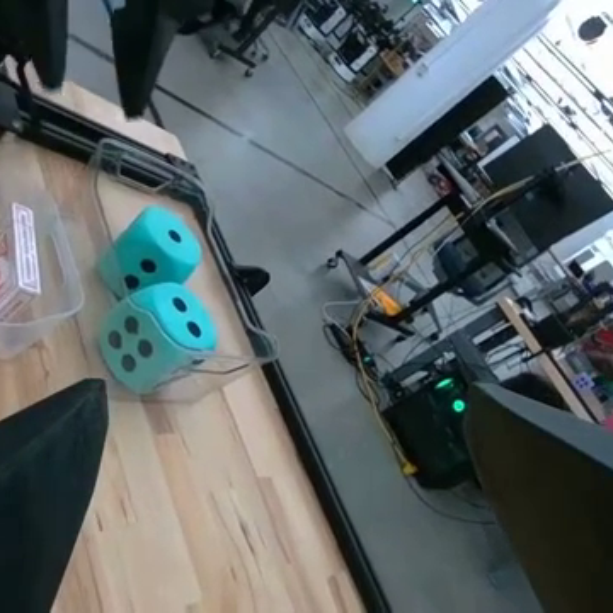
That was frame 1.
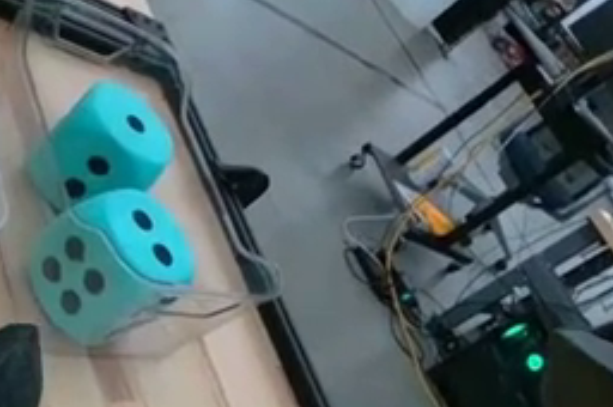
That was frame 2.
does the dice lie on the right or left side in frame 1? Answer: left
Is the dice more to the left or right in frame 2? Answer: left
